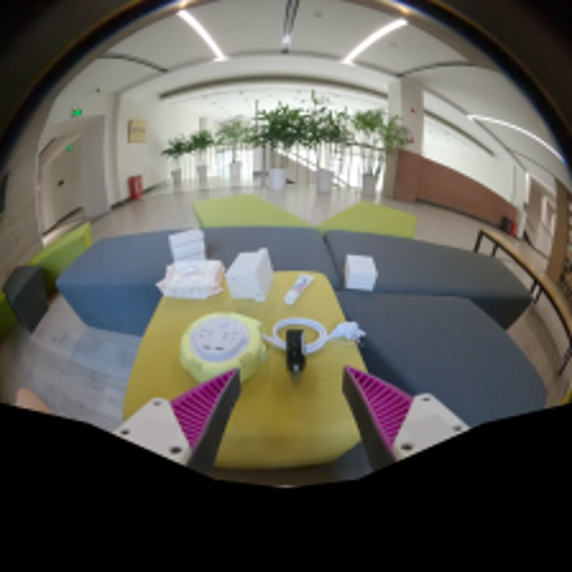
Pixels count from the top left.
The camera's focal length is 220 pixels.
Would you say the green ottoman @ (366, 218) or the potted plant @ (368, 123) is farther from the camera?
The potted plant.

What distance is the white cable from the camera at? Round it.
Roughly 39cm.

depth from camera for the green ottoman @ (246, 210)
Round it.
Roughly 126cm.

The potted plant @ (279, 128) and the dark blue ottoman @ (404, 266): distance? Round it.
Roughly 366cm.

